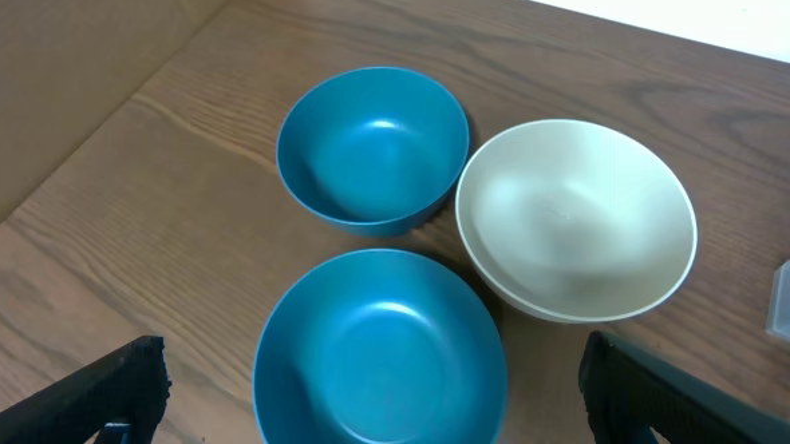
On the horizontal axis of the image, the gripper is positioned relative to the white cup on the left.
Moving the white cup over to the blue bowl near column 380, row 371 requires a horizontal shift in the frame to the left.
The blue bowl near column 380, row 371 is the target; the vertical direction the white cup needs to travel in the image is down.
